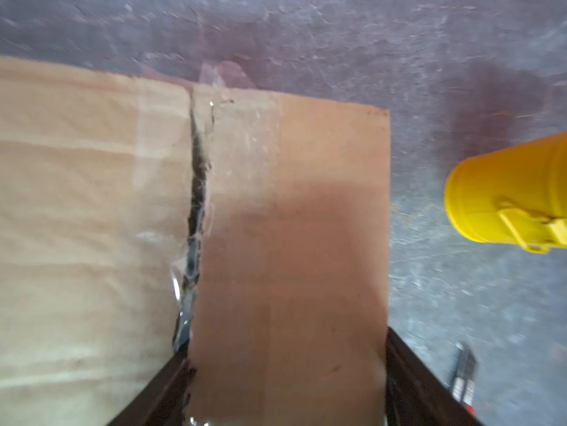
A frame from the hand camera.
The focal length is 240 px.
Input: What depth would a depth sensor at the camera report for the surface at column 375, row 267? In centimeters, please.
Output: 8.8 centimeters
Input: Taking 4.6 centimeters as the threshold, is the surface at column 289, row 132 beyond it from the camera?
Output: yes
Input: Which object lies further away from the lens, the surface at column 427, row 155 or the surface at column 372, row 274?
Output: the surface at column 427, row 155
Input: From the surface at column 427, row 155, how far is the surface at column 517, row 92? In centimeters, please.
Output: 14.5 centimeters
